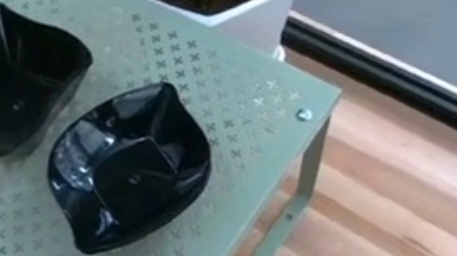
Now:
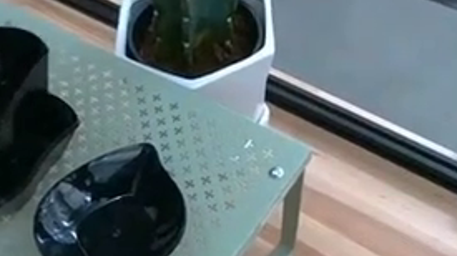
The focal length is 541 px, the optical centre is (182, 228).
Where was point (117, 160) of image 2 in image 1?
[134, 100]
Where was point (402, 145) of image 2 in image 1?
[425, 89]
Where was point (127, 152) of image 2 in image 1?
[144, 92]
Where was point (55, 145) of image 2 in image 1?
[66, 86]
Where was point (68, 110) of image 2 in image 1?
[82, 48]
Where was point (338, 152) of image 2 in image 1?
[356, 97]
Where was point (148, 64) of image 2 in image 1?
out of view
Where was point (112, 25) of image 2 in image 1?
out of view
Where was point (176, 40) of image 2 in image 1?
out of view
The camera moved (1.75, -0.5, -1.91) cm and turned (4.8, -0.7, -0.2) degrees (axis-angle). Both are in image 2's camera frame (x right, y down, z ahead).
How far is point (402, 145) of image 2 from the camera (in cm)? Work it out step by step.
Match in image 1: (425, 89)
Lens distortion: small
With the camera's turn undone = (425, 89) rotated by (-4.8, 0.7, 0.2) degrees = (429, 137)
Disparity in x = 429 - 402 = 27 px
Pixels from centre = 429 - 182 = 247 px
Depth = (focal length * move right - pixels from centre * move ahead) / disparity = (541 * 1.75 - 247 * (-1.91)) / 27 = (946.75 - (-471.77)) / 27 = 1418.52 / 27 = 52.5 cm
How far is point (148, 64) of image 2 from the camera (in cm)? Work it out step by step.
Match in image 1: out of view, so can't triangulate
Depth by eye: about 43.9 cm
